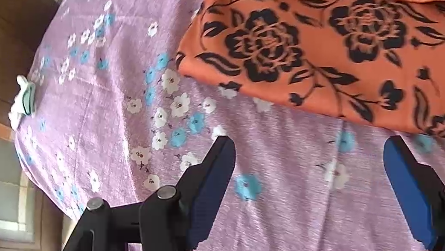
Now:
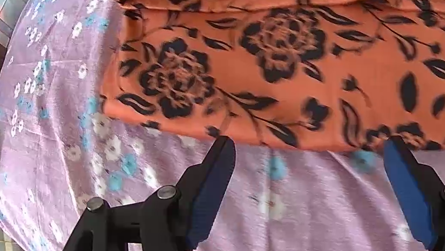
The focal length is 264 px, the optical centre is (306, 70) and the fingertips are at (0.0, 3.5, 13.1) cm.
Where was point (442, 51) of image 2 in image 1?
out of view
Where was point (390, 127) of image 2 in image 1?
out of view
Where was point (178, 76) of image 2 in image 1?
[266, 43]
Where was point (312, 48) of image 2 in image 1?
[394, 37]
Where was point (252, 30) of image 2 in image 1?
[341, 13]
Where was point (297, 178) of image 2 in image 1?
[364, 152]
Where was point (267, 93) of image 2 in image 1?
[351, 71]
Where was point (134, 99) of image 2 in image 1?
[218, 59]
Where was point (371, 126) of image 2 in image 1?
[438, 113]
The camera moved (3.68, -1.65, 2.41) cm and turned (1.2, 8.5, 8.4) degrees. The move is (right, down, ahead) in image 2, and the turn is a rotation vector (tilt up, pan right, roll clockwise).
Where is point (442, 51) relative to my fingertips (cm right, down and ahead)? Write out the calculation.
In image 1: out of view, so can't triangulate
Depth ≈ 21.9 cm
Right of the camera ≈ 12.4 cm
Down from the camera ≈ -1.7 cm
From the fingertips = (right, down, depth) - fingertips = (12.4, -1.7, 21.9) - (0.0, 3.5, 13.1) = (12.4, -5.2, 8.8) cm
Would the fingertips close on that exact spot? no
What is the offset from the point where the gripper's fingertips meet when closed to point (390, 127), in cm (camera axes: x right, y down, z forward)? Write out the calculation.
In image 1: out of view, so can't triangulate
Depth ≈ 19.9 cm
Right of the camera ≈ 6.7 cm
Down from the camera ≈ 4.5 cm
From the fingertips = (right, down, depth) - fingertips = (6.7, 4.5, 19.9) - (0.0, 3.5, 13.1) = (6.7, 1.0, 6.8) cm
Would the fingertips close on that exact spot? no
